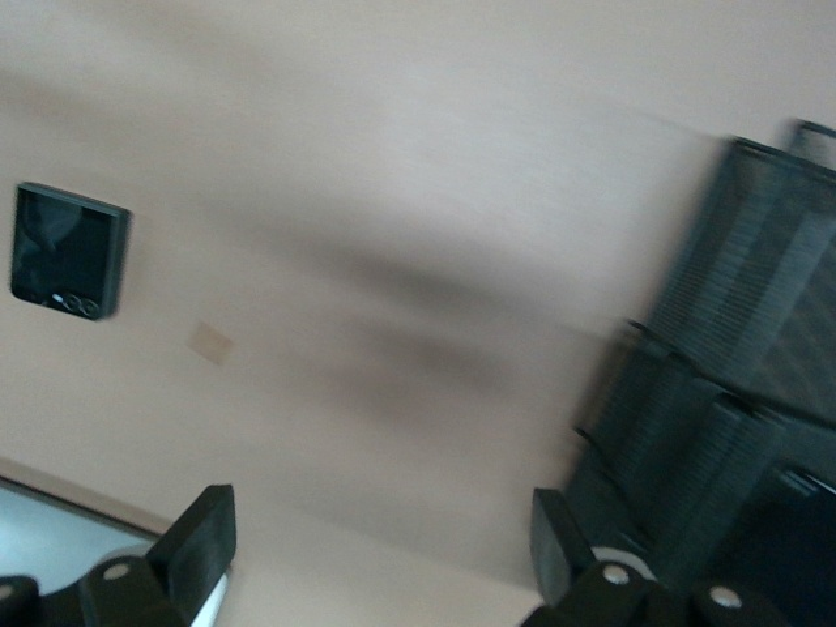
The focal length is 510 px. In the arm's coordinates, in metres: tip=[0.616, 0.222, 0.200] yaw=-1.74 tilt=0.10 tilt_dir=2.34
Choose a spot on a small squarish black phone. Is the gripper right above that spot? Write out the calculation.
Small squarish black phone: at (69, 250)
Going straight down, the gripper lands at: (419, 342)
Error right in the picture ≈ -0.248 m
Error up in the picture ≈ 0.071 m
Picture right, in the arm's axes = (cos(yaw), sin(yaw)) = (cos(-1.74), sin(-1.74)) = (-0.168, -0.986)
Picture up, in the arm's axes = (-sin(yaw), cos(yaw)) = (0.986, -0.168)
Move = error right * picture right + error up * picture up = -0.248 * (-0.168, -0.986) + 0.071 * (0.986, -0.168) = (0.112, 0.233) m
New position = tip + move = (0.616, 0.222) + (0.112, 0.233) = (0.728, 0.455) m
Distance to move = sqrt(0.112^2 + 0.233^2) = 0.259 m
Lined up (within 0.02 m)? 0.259 >= 0.02, so no
